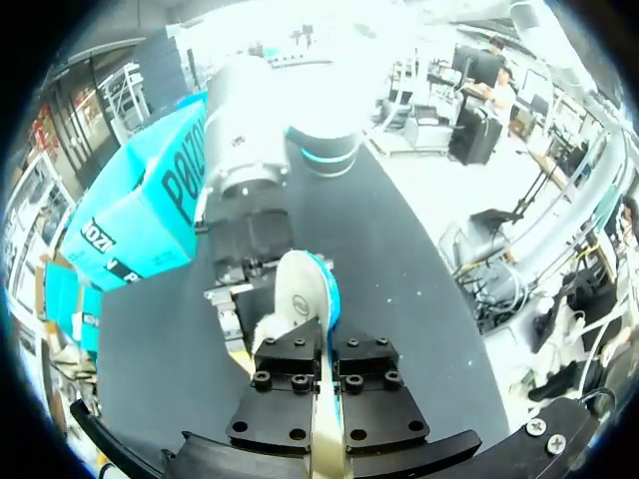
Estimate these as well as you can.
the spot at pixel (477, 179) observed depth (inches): 63
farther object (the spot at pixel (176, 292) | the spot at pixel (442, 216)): spot at pixel (442, 216)
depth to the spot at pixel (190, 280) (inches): 11
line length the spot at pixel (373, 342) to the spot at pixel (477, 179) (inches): 88
